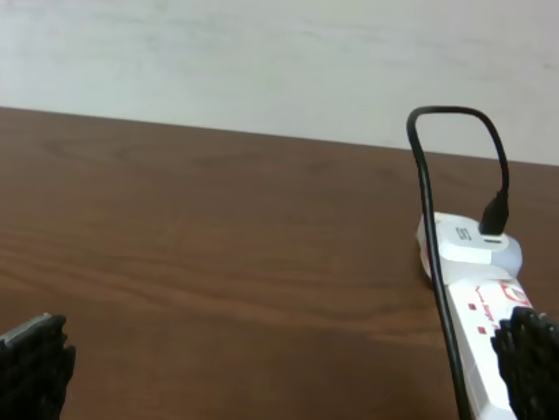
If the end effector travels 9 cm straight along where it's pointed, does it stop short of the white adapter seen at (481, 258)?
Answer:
yes
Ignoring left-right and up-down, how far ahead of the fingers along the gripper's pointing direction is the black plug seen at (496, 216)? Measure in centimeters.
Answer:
Around 22.4 cm to go.
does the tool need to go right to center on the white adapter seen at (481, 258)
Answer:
yes
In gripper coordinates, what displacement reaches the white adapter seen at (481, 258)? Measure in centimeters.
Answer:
The fingertips will meet the white adapter seen at (481, 258) after a gripper-frame move of 15.0 cm to the right, 10.3 cm down and 20.1 cm forward.
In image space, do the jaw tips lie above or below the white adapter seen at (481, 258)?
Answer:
The jaw tips appear below the white adapter seen at (481, 258) in the photo.
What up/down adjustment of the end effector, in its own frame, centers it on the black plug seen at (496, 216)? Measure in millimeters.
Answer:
The up/down move of the end effector in its own frame that lines it up with the black plug seen at (496, 216) is 81 mm down.
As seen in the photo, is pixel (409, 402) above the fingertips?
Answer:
No.
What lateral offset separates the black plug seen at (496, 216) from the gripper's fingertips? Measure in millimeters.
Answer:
Roughly 167 mm to the right for the black plug seen at (496, 216).
